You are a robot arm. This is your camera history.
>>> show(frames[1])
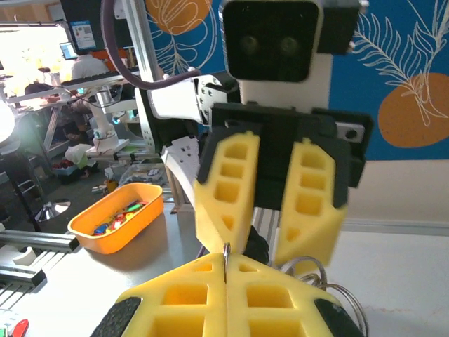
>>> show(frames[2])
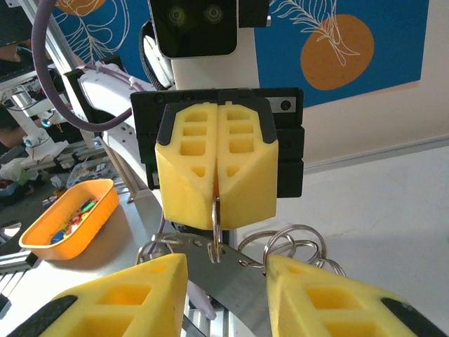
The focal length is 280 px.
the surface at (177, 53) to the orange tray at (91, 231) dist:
64 centimeters
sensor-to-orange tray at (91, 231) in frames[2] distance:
67 centimeters
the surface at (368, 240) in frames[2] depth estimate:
48 centimeters
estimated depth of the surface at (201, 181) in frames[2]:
10 centimeters
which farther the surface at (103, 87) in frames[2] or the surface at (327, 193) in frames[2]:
the surface at (327, 193) in frames[2]
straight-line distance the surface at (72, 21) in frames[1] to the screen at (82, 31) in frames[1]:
3 centimeters
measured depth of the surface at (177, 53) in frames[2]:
15 centimeters
